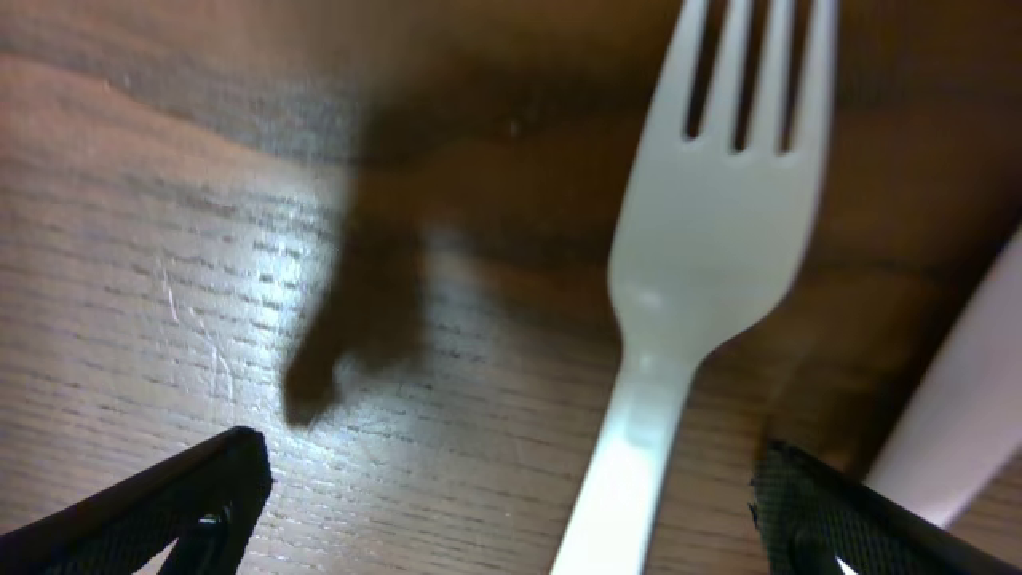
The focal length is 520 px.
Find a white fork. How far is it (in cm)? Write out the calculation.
Position in the image: (719, 208)
Edge pixels: (610, 265), (771, 307)
Size in the image = √((771 - 610)² + (307 - 265)²) = 166 px
Physical size ≈ 2.4 cm
Depth = focal length × physical size / size in the image = 520 × 2.4 / 166 = 7.5 cm
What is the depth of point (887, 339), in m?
0.087
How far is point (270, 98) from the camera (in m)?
0.080
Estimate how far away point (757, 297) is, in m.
0.074
